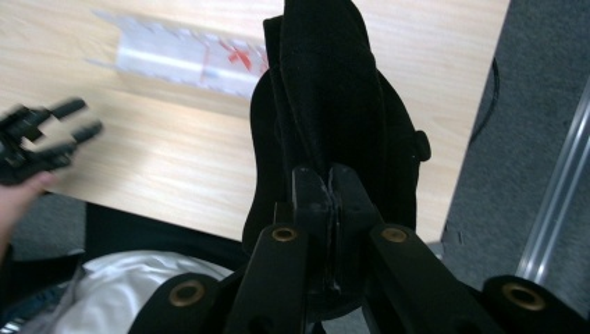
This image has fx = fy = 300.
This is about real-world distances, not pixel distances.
How far do you reckon the point at (557, 277) is from the point at (98, 74)?
1525 millimetres.
How far do you reckon the point at (68, 263) is from the point at (213, 73)?
504 millimetres.
How far do you reckon the point at (551, 113) is from the point at (509, 311)?
1330 millimetres.
What's the depth of the point at (551, 113) in this frame?
1046 millimetres.
